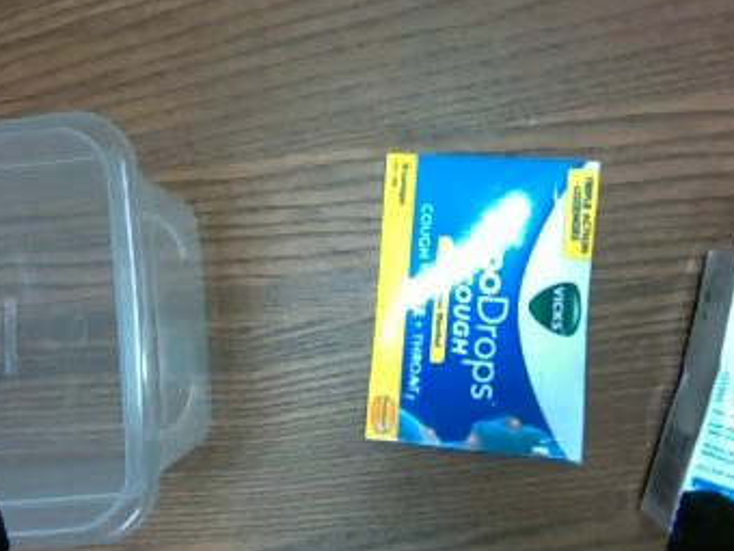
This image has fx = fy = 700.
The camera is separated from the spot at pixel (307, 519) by 29.6 cm.
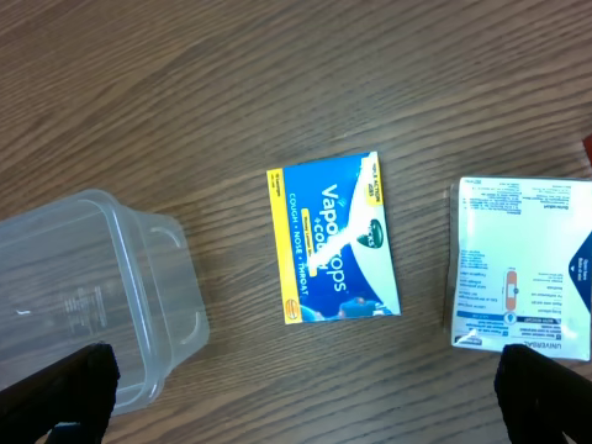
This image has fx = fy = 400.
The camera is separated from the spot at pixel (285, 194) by 28.7 cm.
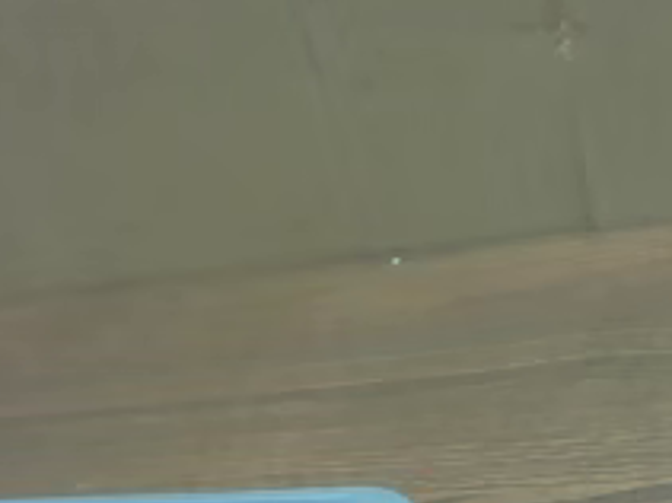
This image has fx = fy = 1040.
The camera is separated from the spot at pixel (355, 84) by 63.2 cm.
